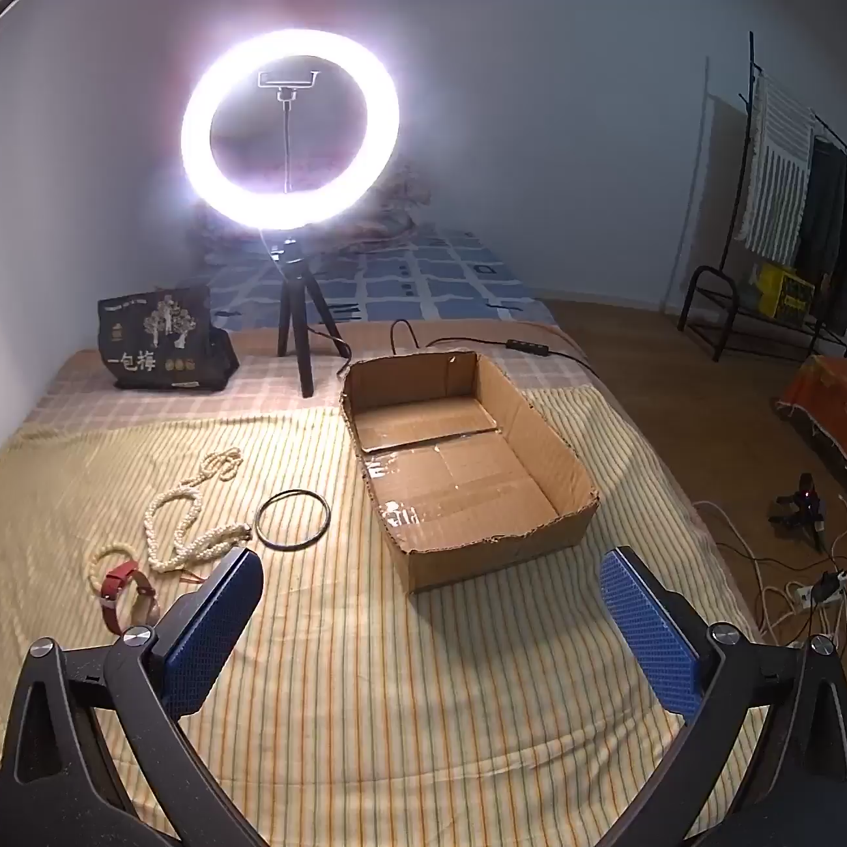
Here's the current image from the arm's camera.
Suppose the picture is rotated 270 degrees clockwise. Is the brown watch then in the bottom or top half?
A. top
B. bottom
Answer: B
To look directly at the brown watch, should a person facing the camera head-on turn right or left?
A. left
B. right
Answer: B
